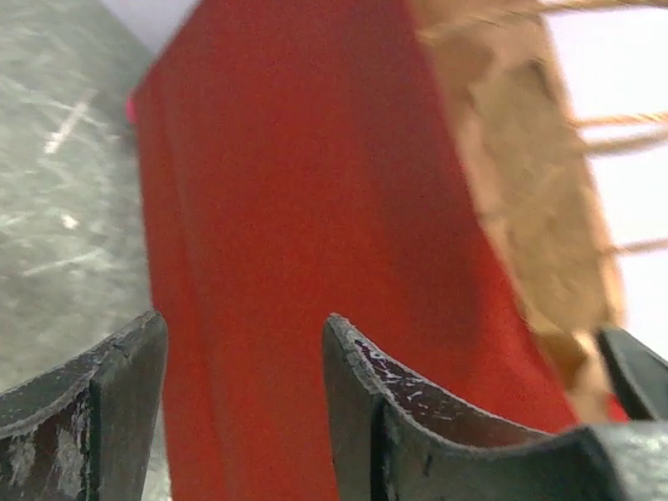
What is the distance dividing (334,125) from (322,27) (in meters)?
0.07

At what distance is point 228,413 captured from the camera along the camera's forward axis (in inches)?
14.06

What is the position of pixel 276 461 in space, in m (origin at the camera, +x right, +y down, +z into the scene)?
(-0.037, 0.135, 0.328)

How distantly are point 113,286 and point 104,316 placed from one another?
3.1 centimetres

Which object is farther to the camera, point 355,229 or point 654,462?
point 355,229

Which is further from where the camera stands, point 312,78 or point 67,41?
point 67,41

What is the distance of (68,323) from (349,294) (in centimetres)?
24.6

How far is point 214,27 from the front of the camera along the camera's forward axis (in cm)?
41.1

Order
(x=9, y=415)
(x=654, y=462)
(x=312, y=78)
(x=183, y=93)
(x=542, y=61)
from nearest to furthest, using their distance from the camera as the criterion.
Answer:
(x=654, y=462), (x=9, y=415), (x=542, y=61), (x=312, y=78), (x=183, y=93)

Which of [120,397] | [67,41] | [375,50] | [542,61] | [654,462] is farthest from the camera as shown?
[67,41]

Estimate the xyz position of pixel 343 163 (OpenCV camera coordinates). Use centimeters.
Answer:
(0.4, -5.2, 32.0)

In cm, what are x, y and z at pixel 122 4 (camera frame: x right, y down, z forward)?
(-23.9, -27.9, 56.7)

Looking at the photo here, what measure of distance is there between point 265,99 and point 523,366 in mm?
235

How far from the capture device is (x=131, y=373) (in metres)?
0.10

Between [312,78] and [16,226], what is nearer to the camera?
[312,78]

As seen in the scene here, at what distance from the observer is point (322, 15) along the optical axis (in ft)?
1.11

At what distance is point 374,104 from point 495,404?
0.17 meters

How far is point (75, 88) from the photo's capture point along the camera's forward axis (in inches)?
19.20

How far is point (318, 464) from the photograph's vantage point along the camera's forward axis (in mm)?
309

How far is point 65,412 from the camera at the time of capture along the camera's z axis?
75mm

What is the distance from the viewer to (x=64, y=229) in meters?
0.43

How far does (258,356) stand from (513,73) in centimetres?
22.2

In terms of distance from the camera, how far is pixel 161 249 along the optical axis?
1.470ft
